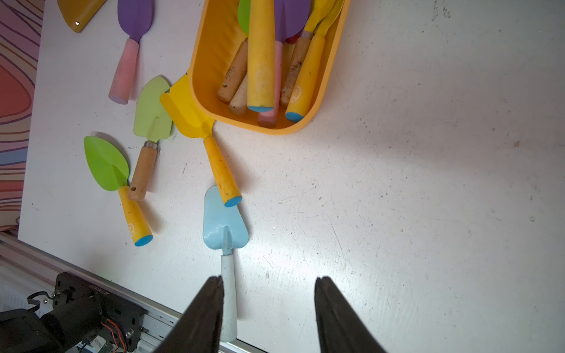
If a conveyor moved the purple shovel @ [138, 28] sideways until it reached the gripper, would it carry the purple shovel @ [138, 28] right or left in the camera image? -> right
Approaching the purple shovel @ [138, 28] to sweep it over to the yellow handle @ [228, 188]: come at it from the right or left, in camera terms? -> left
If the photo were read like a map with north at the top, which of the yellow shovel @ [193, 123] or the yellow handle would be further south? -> the yellow handle
